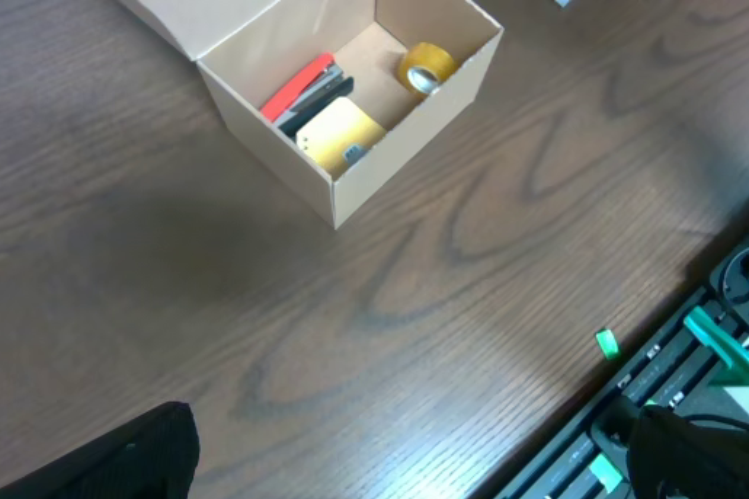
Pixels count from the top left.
<question>Which way, and how far, should the hand shift sideways to be centered on the yellow highlighter at column 339, row 136?</question>
<answer>My estimate is 6.3 cm to the left.</answer>
<question>Which way to the yellow tape roll at column 426, row 66 from the tool tip, left or right?</question>
<answer>For the yellow tape roll at column 426, row 66, it's right.</answer>
<question>vertical distance from gripper axis to the yellow tape roll at column 426, row 66 (gripper frame)?</question>
<answer>Move 4.5 cm up.</answer>
<question>How much approach distance remains between the fingertips and the yellow highlighter at column 339, row 136?</question>
<answer>About 35.9 cm.</answer>
<question>How far ahead along the tool axis is the yellow tape roll at column 426, row 66 from the TCP?</question>
<answer>It's 37.5 cm.</answer>
